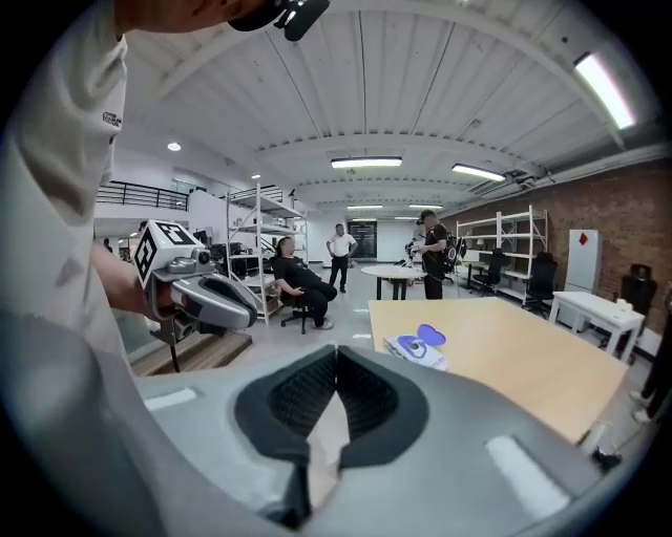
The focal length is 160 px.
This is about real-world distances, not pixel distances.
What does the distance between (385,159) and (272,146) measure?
6.630 ft

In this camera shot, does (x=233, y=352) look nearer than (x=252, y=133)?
Yes

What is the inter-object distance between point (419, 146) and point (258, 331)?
3.746 m

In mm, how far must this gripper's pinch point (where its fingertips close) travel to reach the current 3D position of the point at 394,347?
488

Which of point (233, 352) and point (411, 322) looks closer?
point (411, 322)

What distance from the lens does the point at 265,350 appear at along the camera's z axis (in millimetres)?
1609

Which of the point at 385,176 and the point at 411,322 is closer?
the point at 411,322

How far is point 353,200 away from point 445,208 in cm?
370.5

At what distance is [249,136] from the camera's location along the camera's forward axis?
6.364 ft

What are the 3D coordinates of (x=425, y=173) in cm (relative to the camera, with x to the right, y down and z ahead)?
(224.3, -238.3, 337.6)

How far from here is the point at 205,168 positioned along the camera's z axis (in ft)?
18.445

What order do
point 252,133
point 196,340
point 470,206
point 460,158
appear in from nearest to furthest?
1. point 196,340
2. point 252,133
3. point 460,158
4. point 470,206

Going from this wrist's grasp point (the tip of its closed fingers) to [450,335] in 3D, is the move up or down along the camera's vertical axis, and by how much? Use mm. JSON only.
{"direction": "down", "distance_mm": 238}

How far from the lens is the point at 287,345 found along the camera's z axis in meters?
1.744

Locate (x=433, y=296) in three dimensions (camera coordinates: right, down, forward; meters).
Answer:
(1.357, 0.416, 2.031)

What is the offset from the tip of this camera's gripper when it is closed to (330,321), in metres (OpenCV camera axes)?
(-0.100, 0.746, 2.139)

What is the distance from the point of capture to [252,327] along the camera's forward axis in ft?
6.841

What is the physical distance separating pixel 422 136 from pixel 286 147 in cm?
232.3

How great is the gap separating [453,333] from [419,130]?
9.347ft

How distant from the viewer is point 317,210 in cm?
589.1

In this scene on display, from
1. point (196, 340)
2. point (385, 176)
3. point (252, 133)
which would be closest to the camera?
point (196, 340)

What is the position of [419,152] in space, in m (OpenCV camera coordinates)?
(1.599, -2.240, 2.488)

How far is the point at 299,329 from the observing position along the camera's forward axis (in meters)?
2.122

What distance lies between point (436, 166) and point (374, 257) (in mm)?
3781

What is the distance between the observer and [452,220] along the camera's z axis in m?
5.359

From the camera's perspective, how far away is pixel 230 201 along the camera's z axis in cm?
208.5

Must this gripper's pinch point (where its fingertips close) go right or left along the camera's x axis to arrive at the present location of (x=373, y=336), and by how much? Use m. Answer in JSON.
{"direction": "right", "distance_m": 0.156}
